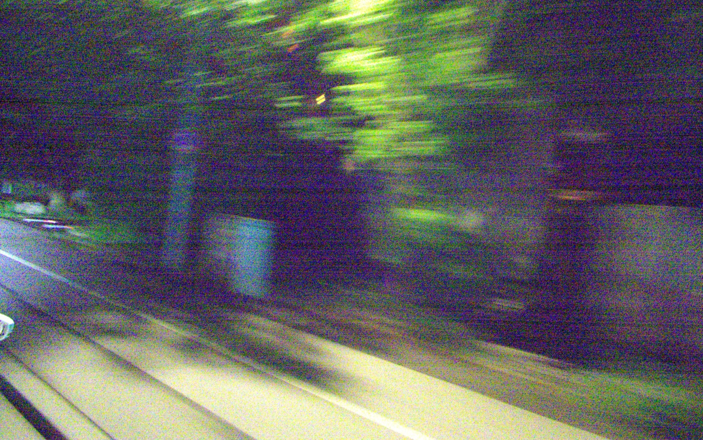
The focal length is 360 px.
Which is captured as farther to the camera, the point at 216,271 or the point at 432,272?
the point at 432,272

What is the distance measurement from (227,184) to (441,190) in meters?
5.78

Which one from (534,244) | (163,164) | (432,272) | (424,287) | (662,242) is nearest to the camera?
(662,242)

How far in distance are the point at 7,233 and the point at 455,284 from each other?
1102 centimetres

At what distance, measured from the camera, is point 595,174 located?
14480 millimetres

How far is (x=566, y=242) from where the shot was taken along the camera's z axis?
6.80 metres

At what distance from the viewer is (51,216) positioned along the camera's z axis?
14410 mm

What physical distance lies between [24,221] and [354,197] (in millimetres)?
11031

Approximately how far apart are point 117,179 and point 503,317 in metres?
7.95

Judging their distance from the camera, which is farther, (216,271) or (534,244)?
(534,244)

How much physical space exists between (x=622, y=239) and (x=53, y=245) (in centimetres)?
1089

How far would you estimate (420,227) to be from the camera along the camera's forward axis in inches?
204

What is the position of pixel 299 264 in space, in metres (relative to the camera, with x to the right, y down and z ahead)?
(-1.37, 0.84, 9.20)

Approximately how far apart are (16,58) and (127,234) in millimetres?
3195

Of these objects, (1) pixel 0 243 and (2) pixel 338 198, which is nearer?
(1) pixel 0 243

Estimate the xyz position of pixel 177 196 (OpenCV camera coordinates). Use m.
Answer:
(-4.22, -0.76, 8.65)

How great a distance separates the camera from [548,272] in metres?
6.88

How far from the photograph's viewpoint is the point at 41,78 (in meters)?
5.75

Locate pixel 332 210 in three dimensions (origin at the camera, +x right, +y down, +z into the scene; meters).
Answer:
(-0.75, -0.71, 13.44)

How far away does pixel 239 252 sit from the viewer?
5329mm

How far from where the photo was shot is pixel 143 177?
731cm

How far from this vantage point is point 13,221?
37.9 feet

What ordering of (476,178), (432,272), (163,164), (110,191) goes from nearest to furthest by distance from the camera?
(432,272)
(163,164)
(110,191)
(476,178)
